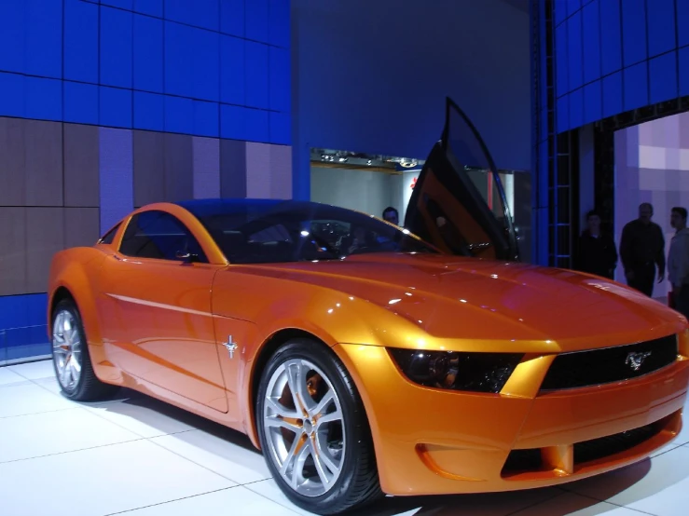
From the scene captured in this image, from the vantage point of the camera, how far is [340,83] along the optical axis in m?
11.1

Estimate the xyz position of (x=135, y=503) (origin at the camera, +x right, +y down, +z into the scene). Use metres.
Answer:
(-0.85, 1.00, 2.81)

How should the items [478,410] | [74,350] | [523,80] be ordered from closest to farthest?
[478,410] → [74,350] → [523,80]

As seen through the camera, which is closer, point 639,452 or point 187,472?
point 639,452

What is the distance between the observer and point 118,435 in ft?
12.5

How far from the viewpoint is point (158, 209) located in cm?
404

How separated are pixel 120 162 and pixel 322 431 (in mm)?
5809

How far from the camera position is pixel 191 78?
830cm

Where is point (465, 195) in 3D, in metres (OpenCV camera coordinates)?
(1.03, -0.53, 5.86)

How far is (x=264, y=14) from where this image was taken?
8.97 meters

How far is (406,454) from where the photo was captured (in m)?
2.27

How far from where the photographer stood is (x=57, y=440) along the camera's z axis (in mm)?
3746

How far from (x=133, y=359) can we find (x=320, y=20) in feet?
27.1

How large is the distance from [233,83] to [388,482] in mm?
7218

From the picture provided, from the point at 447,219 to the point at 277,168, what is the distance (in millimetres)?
3889

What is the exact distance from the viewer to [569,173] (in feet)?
32.5

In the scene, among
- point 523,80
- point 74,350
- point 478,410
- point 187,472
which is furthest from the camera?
point 523,80

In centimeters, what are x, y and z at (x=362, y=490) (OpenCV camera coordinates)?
(6, 81, 242)

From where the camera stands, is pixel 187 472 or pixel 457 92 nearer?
pixel 187 472

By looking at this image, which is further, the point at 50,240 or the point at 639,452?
the point at 50,240

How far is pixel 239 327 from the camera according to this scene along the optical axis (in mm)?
2953

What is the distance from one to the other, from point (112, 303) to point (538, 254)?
8084 millimetres

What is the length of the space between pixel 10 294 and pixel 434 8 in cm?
918
